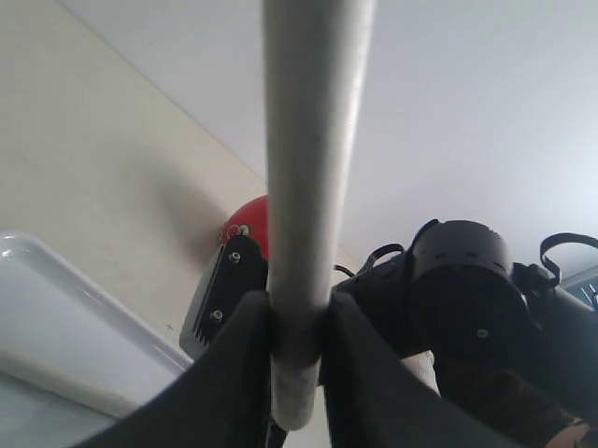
camera to the spot at (574, 219) distance pls
[cm] 114.4
camera to the spot at (434, 334) distance pls
[cm] 23.5
camera to the spot at (345, 73) distance pls
[cm] 6.3
camera to the spot at (348, 114) distance pls
[cm] 6.8
camera to the spot at (208, 74) distance pls
[cm] 67.8
camera to the spot at (141, 369) distance pls
[cm] 39.1
how far is the spot at (348, 114) from the spot at (208, 74) in real life
[cm] 65.0
How far is the spot at (345, 73) located from the spot at (434, 334), in cm? 20.2
